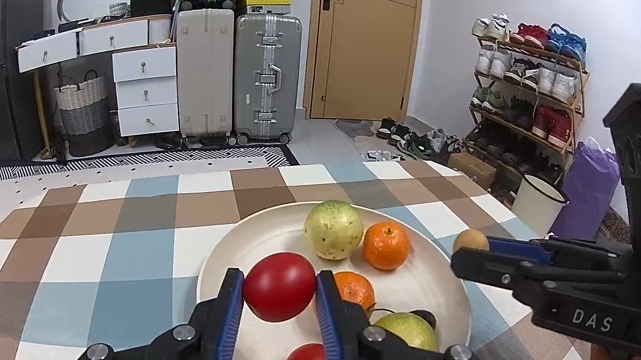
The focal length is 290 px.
Q: Of the two sideways gaps around the cream plate at pixel column 425, row 282, is the gap to the left border the smaller one?
A: no
Q: Suppose a fan blew on the cream plate at pixel column 425, row 282 from the side that faces the centre of the picture. Which way would it get pushed, left or right?
A: right
